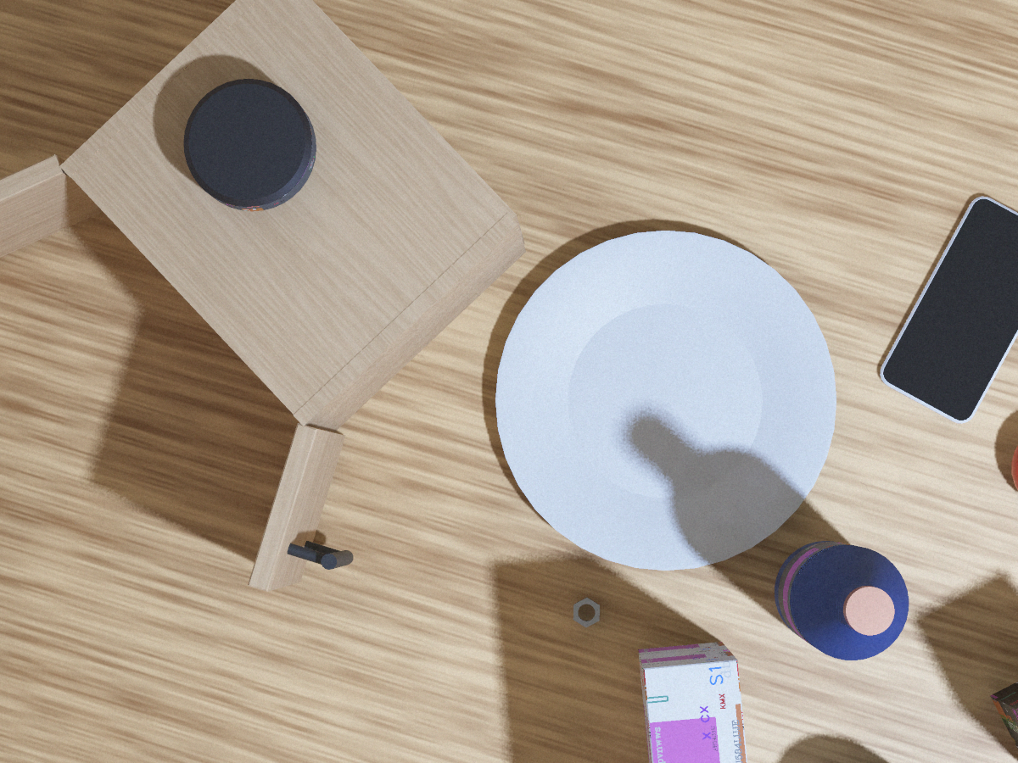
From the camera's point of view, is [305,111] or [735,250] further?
[735,250]

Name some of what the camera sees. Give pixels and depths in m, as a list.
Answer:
- plate (666, 400): 1.869 m
- bottle (841, 599): 1.599 m

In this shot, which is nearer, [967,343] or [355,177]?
[355,177]

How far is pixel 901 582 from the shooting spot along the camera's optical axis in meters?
1.669

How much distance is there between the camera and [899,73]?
1.878 metres

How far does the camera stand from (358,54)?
66.86 inches

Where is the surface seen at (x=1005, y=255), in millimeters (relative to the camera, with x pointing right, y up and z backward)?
(365, 93, -1861)

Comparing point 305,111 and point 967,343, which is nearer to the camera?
point 305,111

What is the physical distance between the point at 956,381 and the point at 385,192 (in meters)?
0.461

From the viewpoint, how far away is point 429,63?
189.1 cm

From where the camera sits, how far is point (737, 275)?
1860mm

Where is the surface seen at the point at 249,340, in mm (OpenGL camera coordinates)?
(-173, 28, -1692)

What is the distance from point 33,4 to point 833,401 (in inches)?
26.28

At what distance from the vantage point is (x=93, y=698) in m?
1.878

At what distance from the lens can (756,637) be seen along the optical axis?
6.112 feet

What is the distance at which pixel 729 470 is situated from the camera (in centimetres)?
186.5

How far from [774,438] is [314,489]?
0.344 metres

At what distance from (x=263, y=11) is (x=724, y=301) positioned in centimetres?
41.0
